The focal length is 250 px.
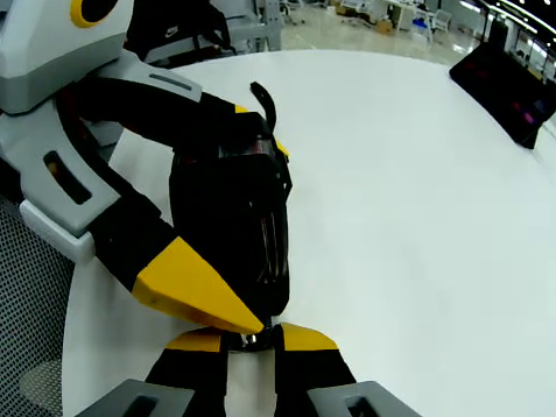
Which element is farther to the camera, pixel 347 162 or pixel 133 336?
pixel 347 162

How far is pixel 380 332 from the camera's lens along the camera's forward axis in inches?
4.91

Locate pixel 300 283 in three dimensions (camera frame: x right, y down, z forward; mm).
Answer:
(14, 46, 145)

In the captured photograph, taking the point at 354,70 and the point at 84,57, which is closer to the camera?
the point at 84,57

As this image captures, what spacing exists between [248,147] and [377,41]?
360.4cm

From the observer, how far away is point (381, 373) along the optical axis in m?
0.110

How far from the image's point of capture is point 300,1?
10.773ft

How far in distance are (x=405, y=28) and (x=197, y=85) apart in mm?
4661

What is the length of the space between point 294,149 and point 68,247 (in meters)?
0.190

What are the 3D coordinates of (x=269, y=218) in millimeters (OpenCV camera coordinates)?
(-3, 3, 85)

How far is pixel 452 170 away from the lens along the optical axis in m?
0.203

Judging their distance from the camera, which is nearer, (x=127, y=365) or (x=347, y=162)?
(x=127, y=365)

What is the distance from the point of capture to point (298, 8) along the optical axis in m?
3.332

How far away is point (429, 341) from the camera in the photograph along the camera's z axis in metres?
0.117

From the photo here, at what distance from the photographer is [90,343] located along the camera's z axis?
0.111m

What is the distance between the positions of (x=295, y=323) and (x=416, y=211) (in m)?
0.126

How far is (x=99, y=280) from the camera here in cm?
14.0

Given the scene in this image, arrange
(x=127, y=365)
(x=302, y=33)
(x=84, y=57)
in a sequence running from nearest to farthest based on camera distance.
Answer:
1. (x=84, y=57)
2. (x=127, y=365)
3. (x=302, y=33)

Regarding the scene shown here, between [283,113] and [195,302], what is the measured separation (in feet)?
0.740

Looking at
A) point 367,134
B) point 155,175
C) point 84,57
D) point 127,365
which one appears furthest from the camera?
point 367,134

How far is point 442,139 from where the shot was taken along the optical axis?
232 mm

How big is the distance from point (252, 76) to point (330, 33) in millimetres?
3255

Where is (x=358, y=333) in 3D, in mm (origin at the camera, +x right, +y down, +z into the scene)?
(48, 73, 126)
